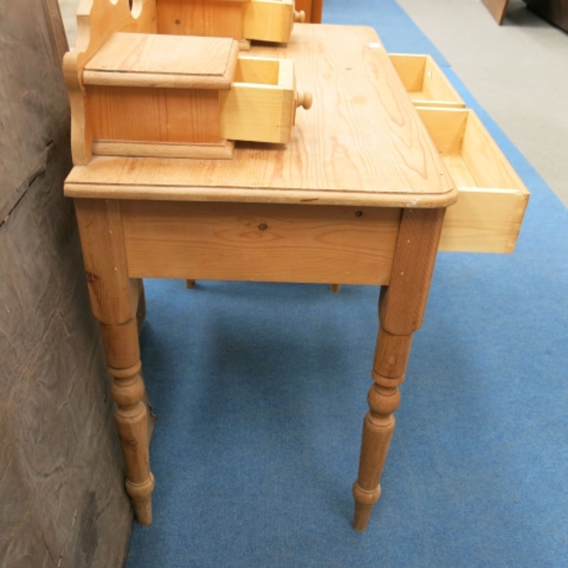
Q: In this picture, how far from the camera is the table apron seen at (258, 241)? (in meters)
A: about 1.451 meters
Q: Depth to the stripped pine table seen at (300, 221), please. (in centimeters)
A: about 142.9 centimeters
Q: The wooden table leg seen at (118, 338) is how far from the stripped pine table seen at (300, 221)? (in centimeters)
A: about 37.8 centimeters
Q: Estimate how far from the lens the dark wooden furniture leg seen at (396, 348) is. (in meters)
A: about 1.571 meters
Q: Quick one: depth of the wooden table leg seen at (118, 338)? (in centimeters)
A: about 155.4 centimeters
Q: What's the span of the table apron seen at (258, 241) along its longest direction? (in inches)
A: about 16.7 inches
